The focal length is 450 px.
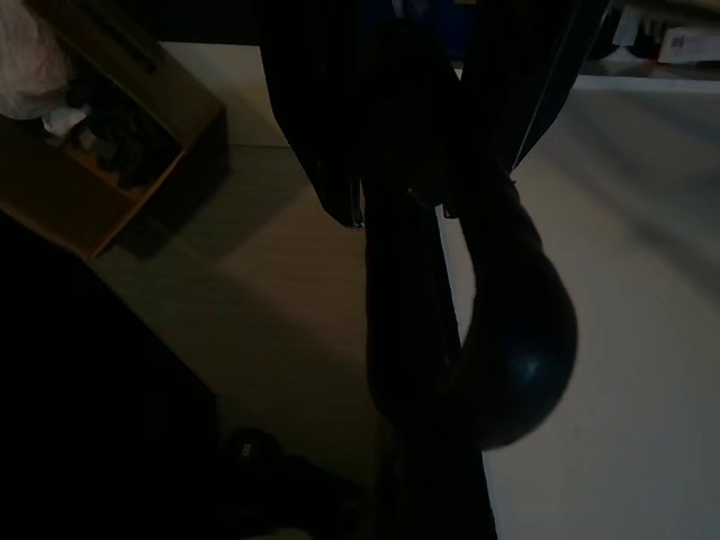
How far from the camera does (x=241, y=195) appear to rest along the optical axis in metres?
0.78

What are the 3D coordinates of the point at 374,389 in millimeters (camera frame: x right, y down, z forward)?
(2, 16, 63)

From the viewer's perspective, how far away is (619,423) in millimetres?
203

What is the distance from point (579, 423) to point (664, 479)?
0.04 m

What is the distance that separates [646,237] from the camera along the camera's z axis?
0.32 meters

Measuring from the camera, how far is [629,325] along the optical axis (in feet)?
0.83

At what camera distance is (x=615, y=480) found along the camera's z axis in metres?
0.18

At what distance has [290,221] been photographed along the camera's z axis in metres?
0.80

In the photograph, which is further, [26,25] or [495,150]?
[26,25]

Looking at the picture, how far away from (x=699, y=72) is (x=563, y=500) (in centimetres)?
65.7

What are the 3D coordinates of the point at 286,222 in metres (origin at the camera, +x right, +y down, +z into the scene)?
(-0.135, -0.098, 0.800)

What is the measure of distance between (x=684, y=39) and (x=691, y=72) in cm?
4.3

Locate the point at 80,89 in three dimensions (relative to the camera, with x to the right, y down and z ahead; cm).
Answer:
(-38.4, -25.6, 59.8)

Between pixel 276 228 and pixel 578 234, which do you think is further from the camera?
pixel 276 228

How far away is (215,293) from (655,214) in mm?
754

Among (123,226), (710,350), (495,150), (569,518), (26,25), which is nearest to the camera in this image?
(495,150)

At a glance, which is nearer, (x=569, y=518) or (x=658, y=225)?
(x=569, y=518)

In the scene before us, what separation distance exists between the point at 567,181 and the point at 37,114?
66.8 cm

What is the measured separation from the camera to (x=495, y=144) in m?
0.07

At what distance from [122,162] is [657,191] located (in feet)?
2.30

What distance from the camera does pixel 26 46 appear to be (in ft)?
1.72

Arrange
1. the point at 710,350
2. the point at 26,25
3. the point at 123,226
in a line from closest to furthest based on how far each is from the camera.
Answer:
the point at 710,350 → the point at 26,25 → the point at 123,226

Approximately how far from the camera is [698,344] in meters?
0.24
